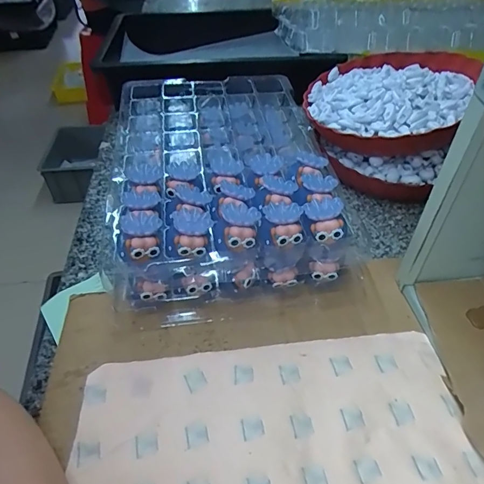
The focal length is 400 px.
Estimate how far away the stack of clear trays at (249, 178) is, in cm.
53.6
